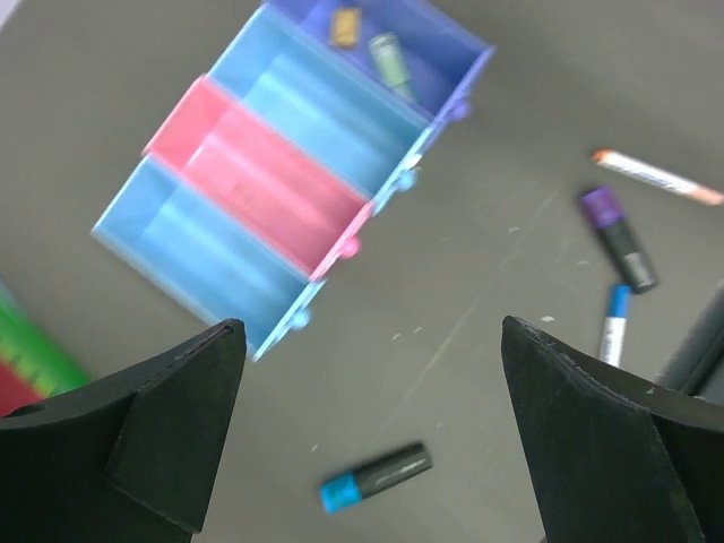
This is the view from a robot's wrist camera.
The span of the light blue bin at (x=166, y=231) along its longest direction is 17.9 centimetres.
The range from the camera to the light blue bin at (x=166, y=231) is 41.4 centimetres.
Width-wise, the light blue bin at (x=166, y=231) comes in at 8.7 centimetres.
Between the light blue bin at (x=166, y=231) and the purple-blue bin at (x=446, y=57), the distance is 29.8 centimetres.
